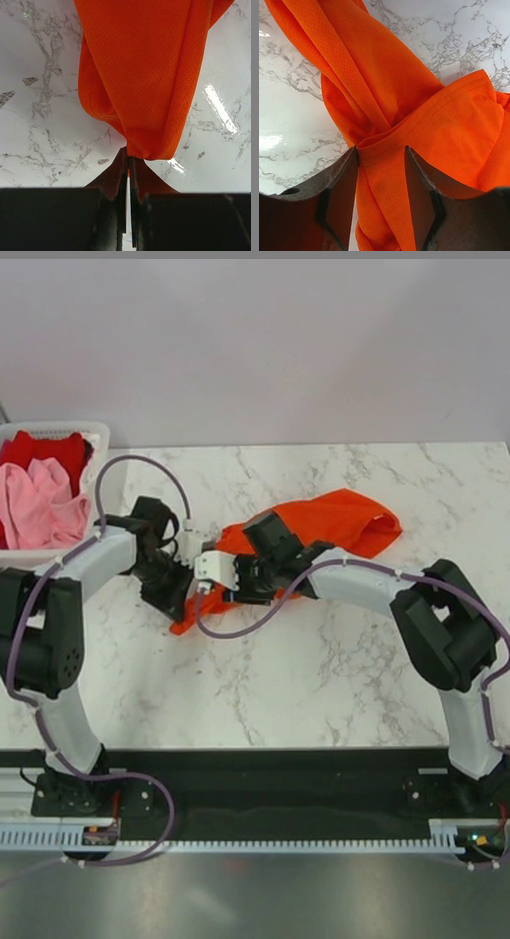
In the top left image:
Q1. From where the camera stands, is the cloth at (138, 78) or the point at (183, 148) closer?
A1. The cloth at (138, 78)

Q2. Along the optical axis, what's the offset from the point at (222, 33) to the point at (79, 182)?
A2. 4.7 cm

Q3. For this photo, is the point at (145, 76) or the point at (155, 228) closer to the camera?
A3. The point at (155, 228)

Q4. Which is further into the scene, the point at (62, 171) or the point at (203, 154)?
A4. The point at (203, 154)

